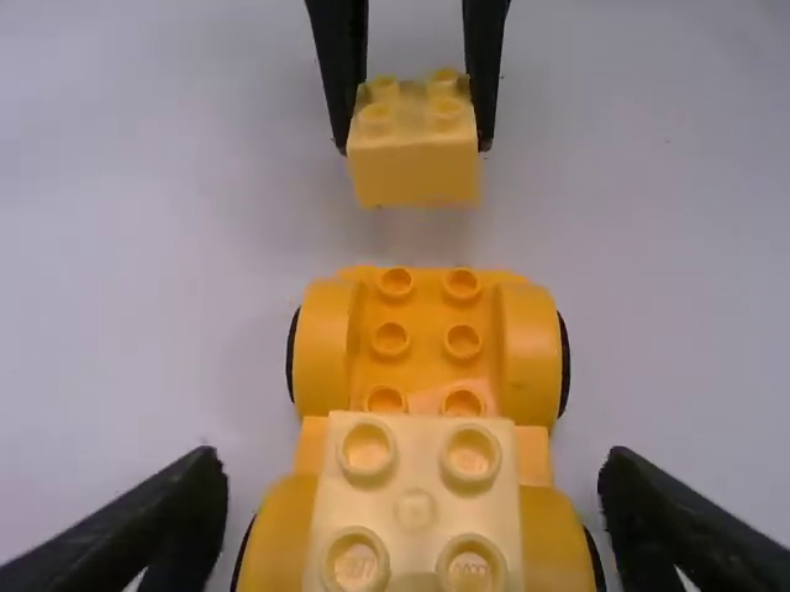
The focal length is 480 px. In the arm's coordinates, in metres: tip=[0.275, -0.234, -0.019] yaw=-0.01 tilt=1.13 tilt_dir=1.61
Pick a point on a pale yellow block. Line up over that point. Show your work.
Pale yellow block: at (415, 512)
Where the gripper would land: (408, 475)
Gap right in the image ≈ 0.003 m
Gap up in the image ≈ -0.012 m
Image right, in the arm's axes = (cos(yaw), sin(yaw)) = (cos(-0.01), sin(-0.01)) = (1.000, -0.010)
Image up, in the arm's axes = (-sin(yaw), cos(yaw)) = (0.010, 1.000)
Move = gap right × image right + gap up × image up = 0.003 × (1.000, -0.010) + (-0.012) × (0.010, 1.000) = (0.003, -0.012) m
New position = tip + move = (0.275, -0.234) + (0.003, -0.012) = (0.278, -0.246) m
Length of the move = √(0.003² + (-0.012)²) = 0.012 m
Lined up to begin with (within 0.02 m)? 0.012 < 0.02, so yes
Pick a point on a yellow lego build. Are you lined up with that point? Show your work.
Yellow lego build: at (412, 135)
Where the gripper would land: (408, 475)
Gap right in the image ≈ 0.004 m
Gap up in the image ≈ 0.073 m
Image right, in the arm's axes = (cos(yaw), sin(yaw)) = (cos(-0.01), sin(-0.01)) = (1.000, -0.010)
Image up, in the arm's axes = (-sin(yaw), cos(yaw)) = (0.010, 1.000)
Move = gap right × image right + gap up × image up = 0.004 × (1.000, -0.010) + 0.073 × (0.010, 1.000) = (0.005, 0.073) m
New position = tip + move = (0.275, -0.234) + (0.005, 0.073) = (0.280, -0.161) m
Length of the move = √(0.005² + 0.073²) = 0.073 m
Lined up (within 0.02 m)? 0.073 ≥ 0.02, so no
